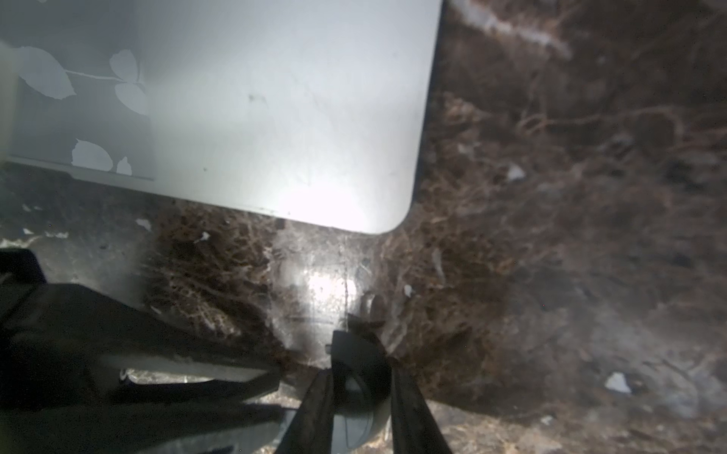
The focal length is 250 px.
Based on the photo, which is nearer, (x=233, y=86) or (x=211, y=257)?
(x=233, y=86)

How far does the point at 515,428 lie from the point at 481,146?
0.299 ft

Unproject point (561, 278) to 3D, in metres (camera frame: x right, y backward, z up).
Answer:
(0.057, -0.072, -0.012)

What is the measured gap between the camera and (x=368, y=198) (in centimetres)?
7.2

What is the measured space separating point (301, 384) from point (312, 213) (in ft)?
0.243

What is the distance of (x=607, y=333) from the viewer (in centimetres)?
7.3

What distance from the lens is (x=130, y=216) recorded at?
10.6 centimetres

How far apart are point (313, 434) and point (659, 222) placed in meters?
0.099

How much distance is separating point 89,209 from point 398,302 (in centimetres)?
13.8

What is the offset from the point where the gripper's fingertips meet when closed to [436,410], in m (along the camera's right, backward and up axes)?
(0.028, 0.000, -0.011)

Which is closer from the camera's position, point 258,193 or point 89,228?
point 258,193

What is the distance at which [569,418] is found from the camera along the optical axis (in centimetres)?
8.3

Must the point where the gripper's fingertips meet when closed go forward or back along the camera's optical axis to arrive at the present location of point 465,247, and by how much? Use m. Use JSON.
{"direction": "back", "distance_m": 0.019}

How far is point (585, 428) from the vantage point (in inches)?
3.26

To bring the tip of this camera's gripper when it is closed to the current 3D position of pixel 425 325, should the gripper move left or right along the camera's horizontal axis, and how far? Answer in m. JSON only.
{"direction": "right", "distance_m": 0.022}

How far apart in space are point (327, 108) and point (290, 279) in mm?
57

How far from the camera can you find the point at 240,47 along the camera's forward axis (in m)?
0.070

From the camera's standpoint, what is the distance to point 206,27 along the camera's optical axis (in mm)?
71

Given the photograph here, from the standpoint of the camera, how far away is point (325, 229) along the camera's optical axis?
0.282 feet

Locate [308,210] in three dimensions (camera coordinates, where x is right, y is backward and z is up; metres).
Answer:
(-0.016, -0.077, 0.006)

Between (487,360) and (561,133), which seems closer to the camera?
(561,133)

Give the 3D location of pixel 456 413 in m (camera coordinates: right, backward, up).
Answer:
(0.036, -0.094, -0.062)

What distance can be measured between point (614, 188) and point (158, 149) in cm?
13.2

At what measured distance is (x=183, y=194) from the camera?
8.4 cm

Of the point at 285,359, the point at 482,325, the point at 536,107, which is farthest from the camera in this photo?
the point at 285,359

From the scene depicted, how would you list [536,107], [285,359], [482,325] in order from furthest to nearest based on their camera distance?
[285,359]
[482,325]
[536,107]

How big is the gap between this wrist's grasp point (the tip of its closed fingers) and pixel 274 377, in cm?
3.7
